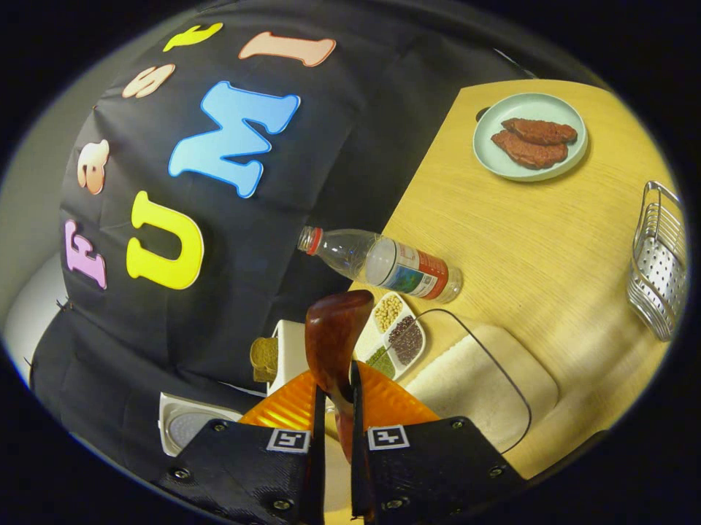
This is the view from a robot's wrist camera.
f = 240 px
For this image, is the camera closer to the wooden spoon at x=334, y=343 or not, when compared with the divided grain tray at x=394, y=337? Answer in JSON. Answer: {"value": true}
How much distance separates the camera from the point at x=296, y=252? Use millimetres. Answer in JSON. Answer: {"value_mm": 724}
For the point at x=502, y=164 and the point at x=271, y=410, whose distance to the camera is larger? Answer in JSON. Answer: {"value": "point at x=502, y=164"}
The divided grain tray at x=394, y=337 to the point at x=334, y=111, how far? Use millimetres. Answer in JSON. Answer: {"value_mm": 658}
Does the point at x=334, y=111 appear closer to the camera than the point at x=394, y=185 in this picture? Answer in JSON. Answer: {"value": true}
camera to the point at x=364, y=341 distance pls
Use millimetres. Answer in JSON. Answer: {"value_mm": 474}
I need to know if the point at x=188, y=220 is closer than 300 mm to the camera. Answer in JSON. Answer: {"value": false}
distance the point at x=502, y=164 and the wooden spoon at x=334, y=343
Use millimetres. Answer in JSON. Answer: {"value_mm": 360}
